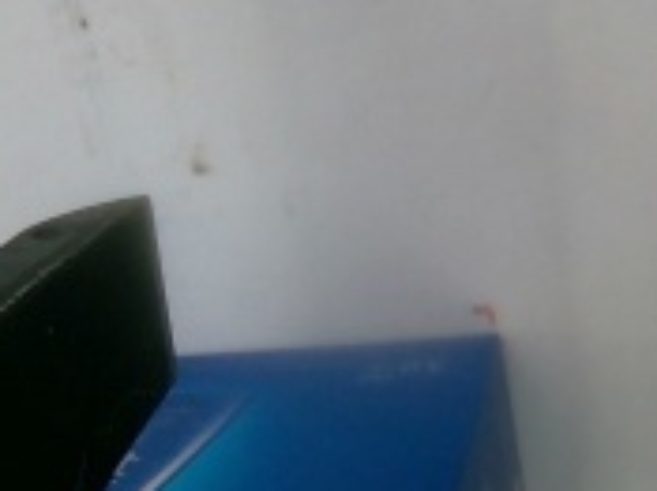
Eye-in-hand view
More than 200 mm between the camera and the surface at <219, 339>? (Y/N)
Y
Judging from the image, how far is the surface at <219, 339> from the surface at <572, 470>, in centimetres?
16.8 cm
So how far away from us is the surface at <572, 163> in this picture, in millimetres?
310 mm
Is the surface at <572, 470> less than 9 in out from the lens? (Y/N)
N
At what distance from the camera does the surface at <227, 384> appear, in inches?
13.7 in
